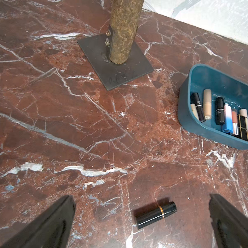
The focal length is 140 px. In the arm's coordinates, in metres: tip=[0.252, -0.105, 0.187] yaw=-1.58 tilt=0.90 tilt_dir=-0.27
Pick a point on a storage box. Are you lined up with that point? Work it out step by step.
Storage box: pixel (185, 111)
Going straight down, the gripper lands at: (110, 191)
Error right in the picture ≈ 0.144 m
Error up in the picture ≈ 0.148 m
Picture right, in the arm's axes = (cos(yaw), sin(yaw)) = (cos(-1.58), sin(-1.58)) = (-0.009, -1.000)
Picture up, in the arm's axes = (-sin(yaw), cos(yaw)) = (1.000, -0.009)
Move = error right · picture right + error up · picture up = 0.144 · (-0.009, -1.000) + 0.148 · (1.000, -0.009) = (0.147, -0.145) m
Goal = tip + move = (0.252, -0.105) + (0.147, -0.145) = (0.399, -0.250) m
Distance to move = √(0.147² + (-0.145)²) = 0.206 m
Lined up (within 0.02 m)? 0.206 ≥ 0.02, so no
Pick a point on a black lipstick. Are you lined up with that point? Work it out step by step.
Black lipstick: pixel (156, 214)
Going straight down, the gripper lands at: (110, 191)
Error right in the picture ≈ 0.081 m
Error up in the picture ≈ -0.035 m
Picture right, in the arm's axes = (cos(yaw), sin(yaw)) = (cos(-1.58), sin(-1.58)) = (-0.009, -1.000)
Picture up, in the arm's axes = (-sin(yaw), cos(yaw)) = (1.000, -0.009)
Move = error right · picture right + error up · picture up = 0.081 · (-0.009, -1.000) + (-0.035) · (1.000, -0.009) = (-0.036, -0.081) m
Goal = tip + move = (0.252, -0.105) + (-0.036, -0.081) = (0.216, -0.186) m
Distance to move = √((-0.036)² + (-0.081)²) = 0.089 m
Lined up (within 0.02 m)? 0.089 ≥ 0.02, so no
